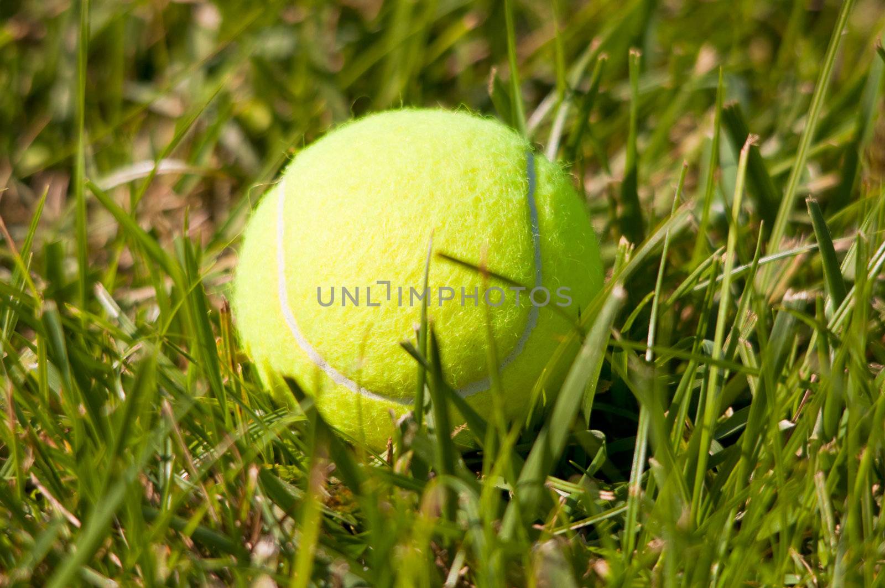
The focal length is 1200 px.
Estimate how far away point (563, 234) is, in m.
0.222
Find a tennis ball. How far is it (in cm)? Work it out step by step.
Pixel: (381, 256)
Opposite edges: (235, 315), (588, 222)
Size in pixels = √((588 − 235)² + (315 − 222)²) = 365 px
True size ≈ 6.6 cm
Depth = focal length × true size ÷ size in pixels = 1200 × 6.6 ÷ 365 = 21.7 cm
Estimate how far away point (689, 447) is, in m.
0.205
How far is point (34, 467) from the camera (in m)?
0.211
